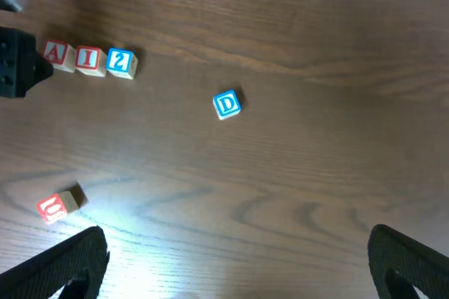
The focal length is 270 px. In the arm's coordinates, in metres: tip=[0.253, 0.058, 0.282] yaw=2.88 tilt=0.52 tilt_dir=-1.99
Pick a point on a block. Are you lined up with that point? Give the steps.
Block: at (122, 61)
Going straight down, the gripper lands at: (216, 189)
Offset right in the picture ≈ -0.126 m
Offset up in the picture ≈ 0.168 m
Picture right, in the arm's axes = (cos(yaw), sin(yaw)) = (cos(2.88), sin(2.88)) = (-0.966, 0.259)
Picture up, in the arm's axes = (-sin(yaw), cos(yaw)) = (-0.259, -0.966)
Move = offset right * picture right + offset up * picture up = -0.126 * (-0.966, 0.259) + 0.168 * (-0.259, -0.966) = (0.078, -0.195) m
Goal = tip + move = (0.253, 0.058) + (0.078, -0.195) = (0.331, -0.137) m
Distance to move = sqrt(0.078^2 + (-0.195)^2) = 0.210 m
Lined up (within 0.02 m)? 0.210 >= 0.02, so no
